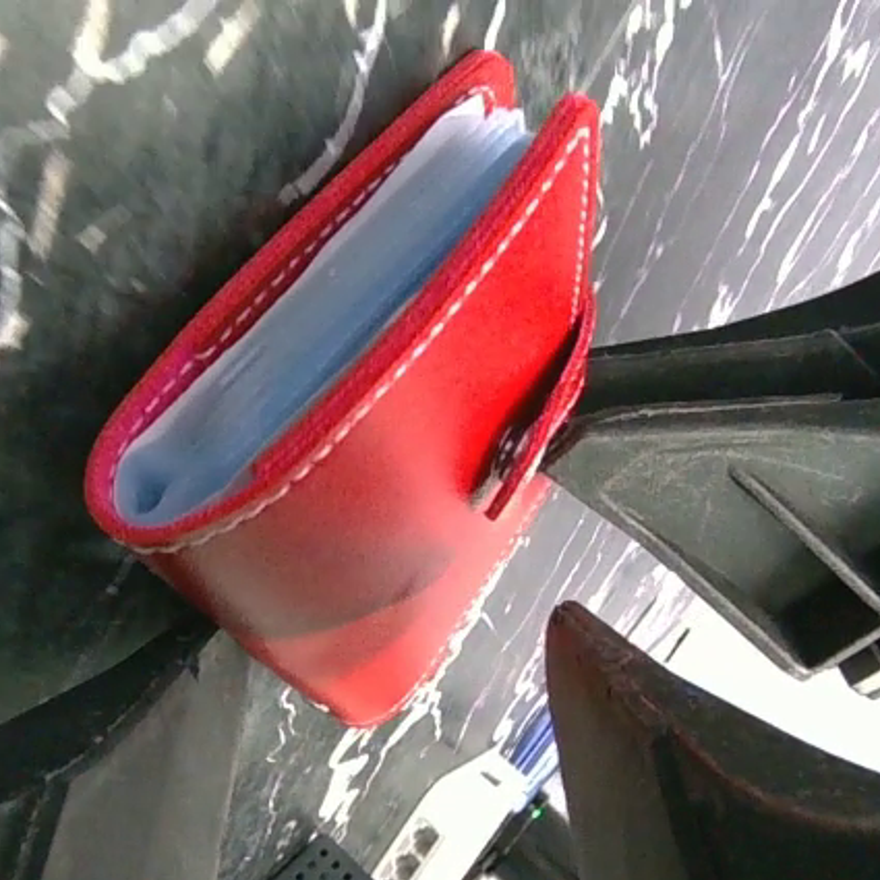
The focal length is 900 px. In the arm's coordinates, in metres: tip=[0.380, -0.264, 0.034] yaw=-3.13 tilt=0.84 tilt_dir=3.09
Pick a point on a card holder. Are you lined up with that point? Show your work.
Card holder: at (340, 558)
Going straight down, the gripper lands at: (391, 611)
Error right in the picture ≈ -0.012 m
Error up in the picture ≈ 0.031 m
Picture right, in the arm's axes = (cos(yaw), sin(yaw)) = (cos(-3.13), sin(-3.13)) = (-1.000, -0.012)
Picture up, in the arm's axes = (-sin(yaw), cos(yaw)) = (0.012, -1.000)
Move = error right × picture right + error up × picture up = -0.012 × (-1.000, -0.012) + 0.031 × (0.012, -1.000) = (0.012, -0.031) m
New position = tip + move = (0.380, -0.264) + (0.012, -0.031) = (0.392, -0.295) m
Distance to move = √(0.012² + (-0.031)²) = 0.033 m
Lined up (within 0.02 m)? 0.033 ≥ 0.02, so no
